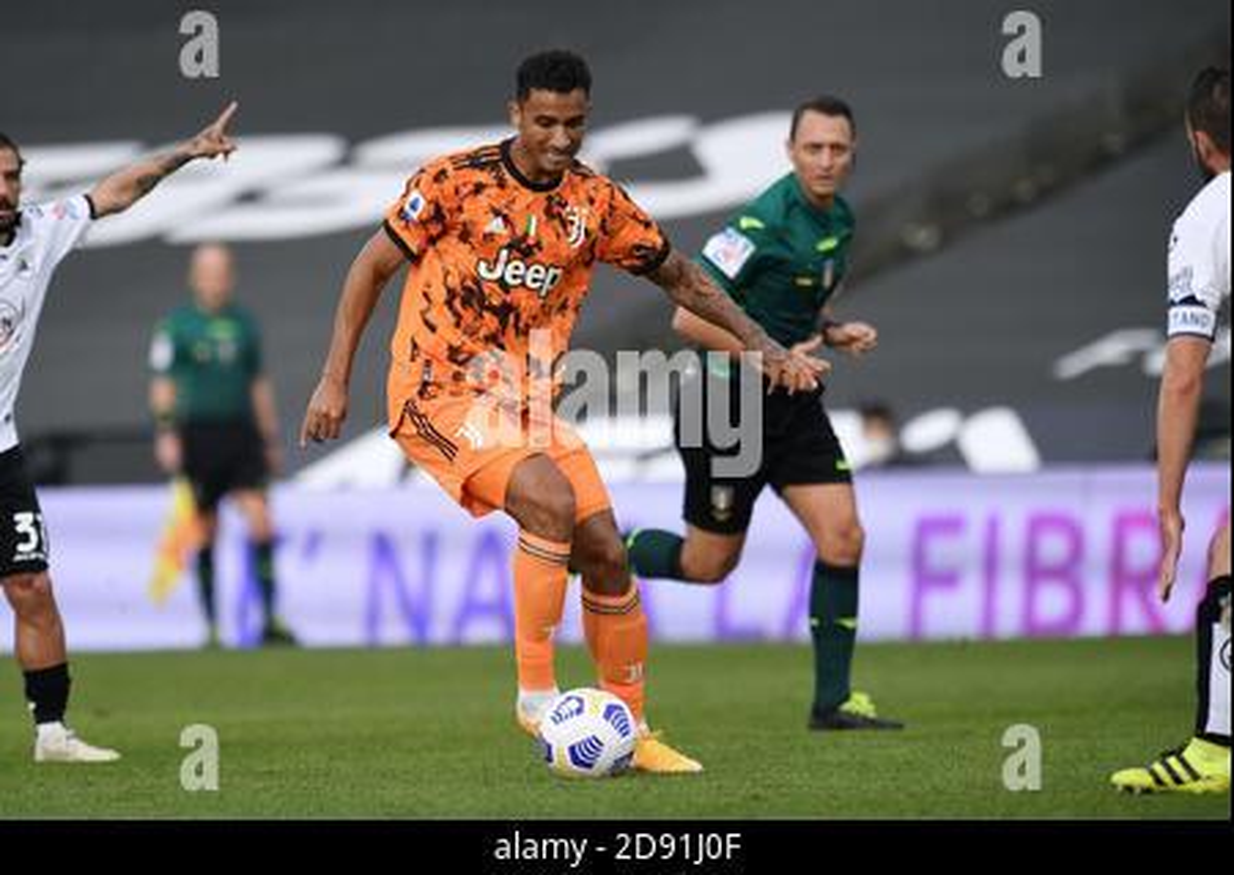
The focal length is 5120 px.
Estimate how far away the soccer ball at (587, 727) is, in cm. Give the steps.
Endpoints: (538, 733), (637, 733)
Actual span ≈ 28.4 cm
Span in pixels = 637 - 538 = 99 px
Distance = focal length · actual span / span in pixels = 5120 · 28.4 / 99 = 1468.8 cm
